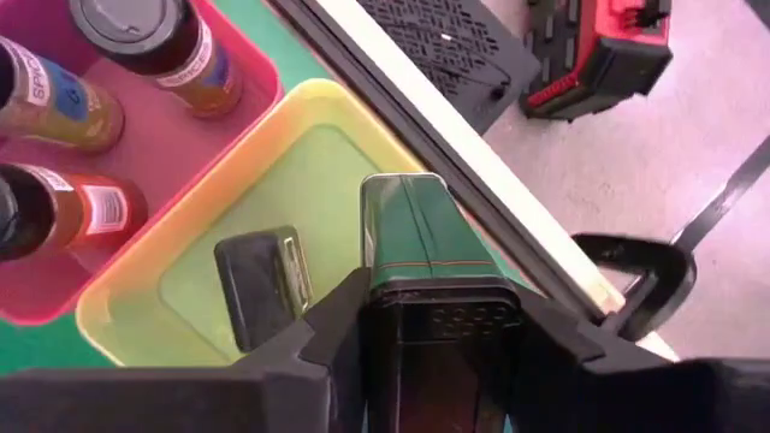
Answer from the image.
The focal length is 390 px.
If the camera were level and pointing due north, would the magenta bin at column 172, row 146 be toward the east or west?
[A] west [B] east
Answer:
A
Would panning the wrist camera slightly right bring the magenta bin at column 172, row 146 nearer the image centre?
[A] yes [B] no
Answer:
B
